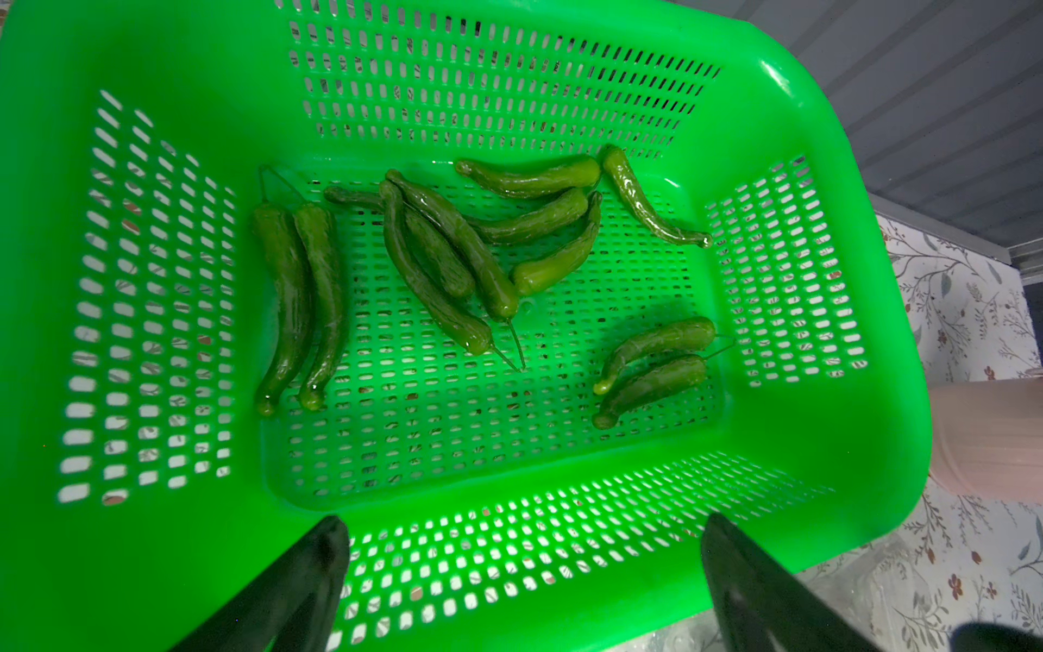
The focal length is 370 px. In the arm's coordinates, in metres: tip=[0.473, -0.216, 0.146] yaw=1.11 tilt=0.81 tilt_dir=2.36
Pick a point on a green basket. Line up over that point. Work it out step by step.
Green basket: pixel (818, 113)
Going straight down, the gripper lands at: (455, 484)
Offset right in the picture ≈ 0.199 m
Offset up in the picture ≈ 0.200 m
Picture right, in the arm's axes = (cos(yaw), sin(yaw)) = (cos(1.11), sin(1.11)) = (0.445, 0.896)
Picture up, in the arm's axes = (-sin(yaw), cos(yaw)) = (-0.896, 0.445)
Move = offset right × picture right + offset up × picture up = 0.199 × (0.445, 0.896) + 0.200 × (-0.896, 0.445) = (-0.091, 0.267) m
Target = tip + move = (0.473, -0.216) + (-0.091, 0.267) = (0.382, 0.051) m
Distance to move = √((-0.091)² + 0.267²) = 0.282 m
Already lined up (within 0.02 m)? 0.282 ≥ 0.02, so no
